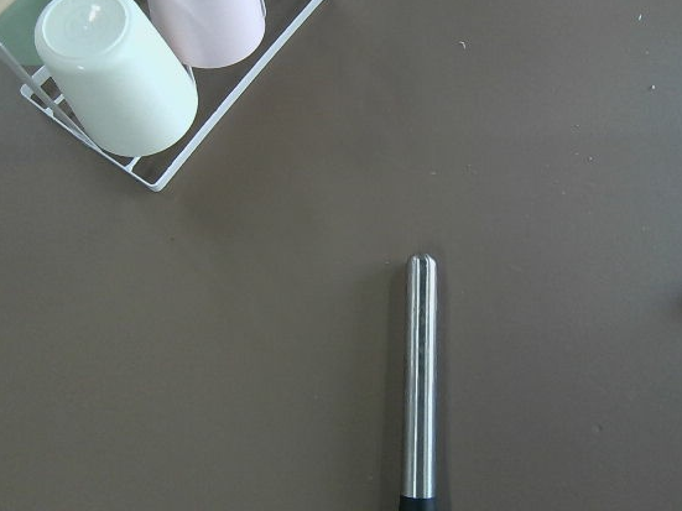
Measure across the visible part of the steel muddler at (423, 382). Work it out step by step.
Actual size: about 2.3 cm
Edges: (405, 382), (436, 383)
Apparent size = sqrt((436 - 405)^2 + (383 - 382)^2) = 31 px
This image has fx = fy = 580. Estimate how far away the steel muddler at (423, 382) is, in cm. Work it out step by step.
Distance = focal length * actual size / apparent size = 580 * 2.3 / 31 = 43.0 cm
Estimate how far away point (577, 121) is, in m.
0.506
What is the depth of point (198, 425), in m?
0.413
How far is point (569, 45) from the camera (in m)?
0.524
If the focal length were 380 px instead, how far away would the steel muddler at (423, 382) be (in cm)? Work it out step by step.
Distance = focal length * actual size / apparent size = 380 * 2.3 / 31 = 28.2 cm
